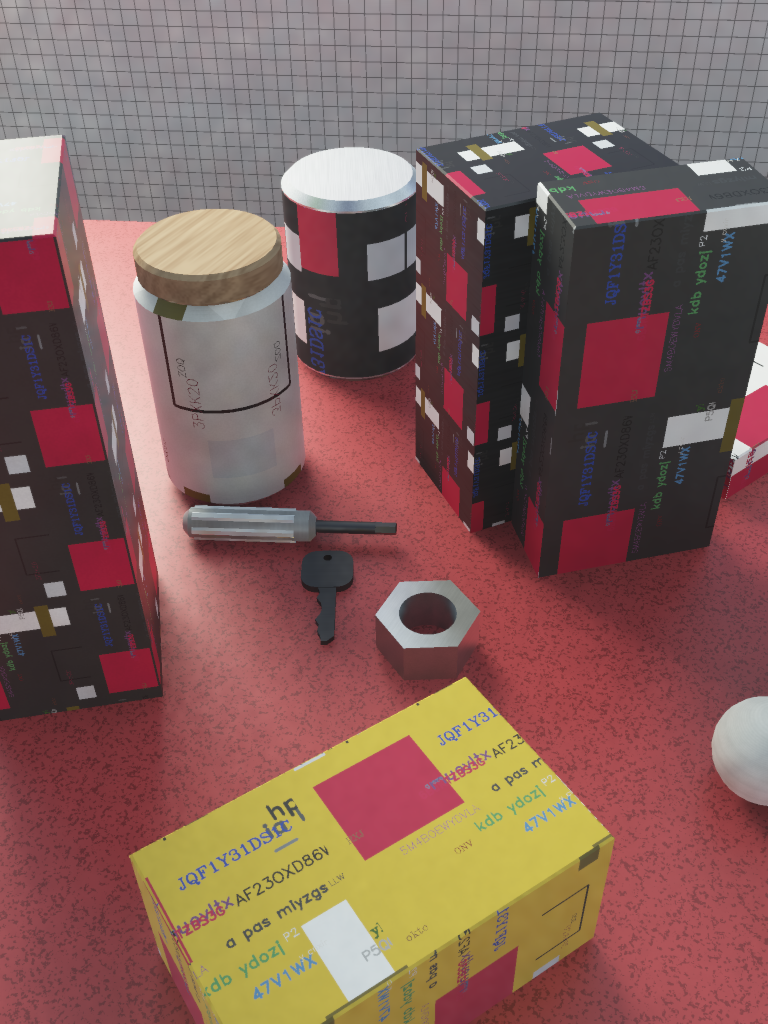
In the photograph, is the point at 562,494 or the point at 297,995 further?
the point at 562,494

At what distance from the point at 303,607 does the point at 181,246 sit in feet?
0.55

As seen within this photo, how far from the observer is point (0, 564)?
1.305 feet

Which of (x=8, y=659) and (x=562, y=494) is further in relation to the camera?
(x=562, y=494)

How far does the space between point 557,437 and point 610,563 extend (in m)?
0.09

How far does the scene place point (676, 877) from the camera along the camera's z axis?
39.4 centimetres

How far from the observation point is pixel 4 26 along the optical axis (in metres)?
0.91

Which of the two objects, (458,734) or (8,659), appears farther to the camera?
(8,659)

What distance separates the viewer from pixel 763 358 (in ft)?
1.95

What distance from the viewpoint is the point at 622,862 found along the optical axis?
39.9 cm

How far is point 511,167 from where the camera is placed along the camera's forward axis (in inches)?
17.69

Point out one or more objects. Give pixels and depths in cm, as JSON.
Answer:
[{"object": "box", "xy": [381, 878], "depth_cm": 32.7}]

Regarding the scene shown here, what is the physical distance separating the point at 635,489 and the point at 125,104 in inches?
25.90

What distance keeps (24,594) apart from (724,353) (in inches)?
11.41

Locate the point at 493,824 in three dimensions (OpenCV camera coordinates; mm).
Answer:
(34, 96, 341)

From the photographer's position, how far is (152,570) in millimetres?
488

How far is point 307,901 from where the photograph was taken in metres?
0.32

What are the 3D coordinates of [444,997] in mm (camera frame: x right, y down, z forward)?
(18, 146, 332)
